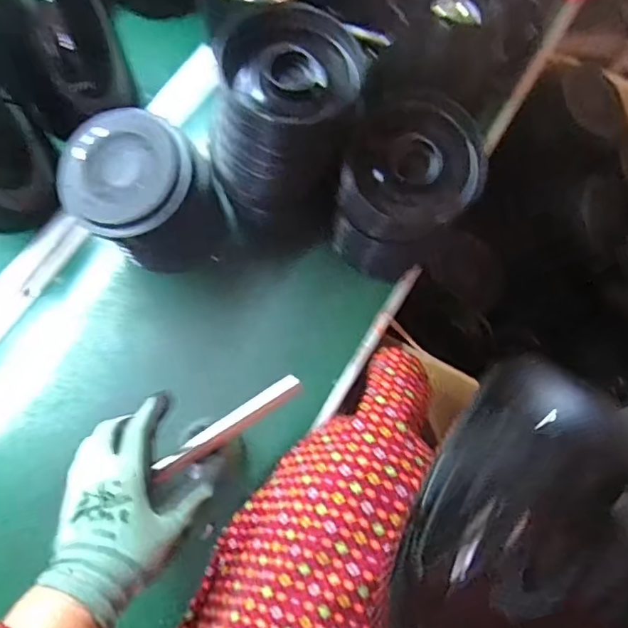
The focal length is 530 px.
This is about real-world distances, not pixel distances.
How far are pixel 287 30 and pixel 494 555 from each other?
0.435m

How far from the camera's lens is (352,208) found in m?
0.524

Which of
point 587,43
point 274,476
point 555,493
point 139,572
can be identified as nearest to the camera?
point 555,493

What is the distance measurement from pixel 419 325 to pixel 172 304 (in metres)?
0.411

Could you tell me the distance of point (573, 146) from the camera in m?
0.708

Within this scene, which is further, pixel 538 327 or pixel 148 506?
pixel 538 327

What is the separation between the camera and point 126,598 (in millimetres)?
369

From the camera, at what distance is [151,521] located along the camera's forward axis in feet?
1.248

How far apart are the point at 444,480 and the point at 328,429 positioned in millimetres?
164

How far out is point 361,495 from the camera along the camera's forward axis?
1.323 feet

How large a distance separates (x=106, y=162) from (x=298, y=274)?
22.5 centimetres

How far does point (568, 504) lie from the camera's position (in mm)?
296

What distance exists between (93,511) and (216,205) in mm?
348

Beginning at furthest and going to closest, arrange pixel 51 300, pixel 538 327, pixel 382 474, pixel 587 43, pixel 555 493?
pixel 587 43 > pixel 538 327 > pixel 51 300 > pixel 382 474 > pixel 555 493

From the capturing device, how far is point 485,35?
0.487 metres

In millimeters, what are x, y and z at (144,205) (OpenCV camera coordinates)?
(-152, -97, 479)

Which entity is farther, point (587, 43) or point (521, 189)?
point (587, 43)

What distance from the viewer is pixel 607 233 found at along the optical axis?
716mm

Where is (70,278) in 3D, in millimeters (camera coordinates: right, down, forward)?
(-272, -39, 593)

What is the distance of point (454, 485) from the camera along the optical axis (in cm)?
32.2

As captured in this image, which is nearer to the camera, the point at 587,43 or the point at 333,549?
the point at 333,549

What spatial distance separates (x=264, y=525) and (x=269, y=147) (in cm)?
32.6

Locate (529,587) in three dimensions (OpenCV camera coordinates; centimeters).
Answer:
(12.5, 15.9, 30.8)
